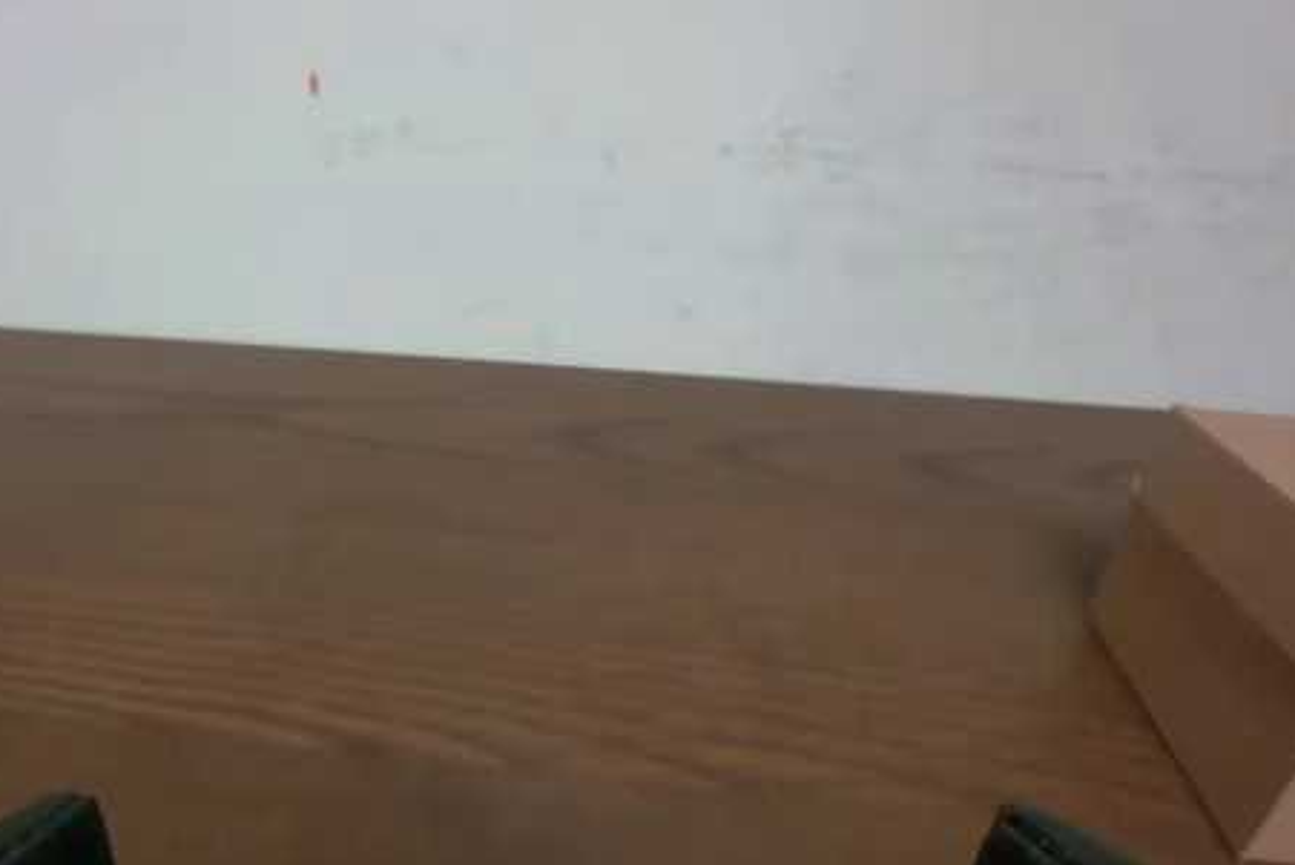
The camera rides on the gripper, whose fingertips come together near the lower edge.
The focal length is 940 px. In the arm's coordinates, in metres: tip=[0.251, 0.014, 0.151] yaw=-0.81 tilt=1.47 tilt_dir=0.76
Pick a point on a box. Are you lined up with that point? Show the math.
Box: at (1267, 604)
Spot straight below the gripper: below the picture
Offset right in the picture ≈ 0.235 m
Offset up in the picture ≈ 0.171 m
Picture right, in the arm's axes = (cos(yaw), sin(yaw)) = (cos(-0.81), sin(-0.81)) = (0.689, -0.724)
Picture up, in the arm's axes = (-sin(yaw), cos(yaw)) = (0.724, 0.689)
Move = offset right × picture right + offset up × picture up = 0.235 × (0.689, -0.724) + 0.171 × (0.724, 0.689) = (0.286, -0.052) m
New position = tip + move = (0.251, 0.014) + (0.286, -0.052) = (0.537, -0.038) m
Length of the move = √(0.286² + (-0.052)²) = 0.291 m
Lined up (within 0.02 m)? 0.291 ≥ 0.02, so no
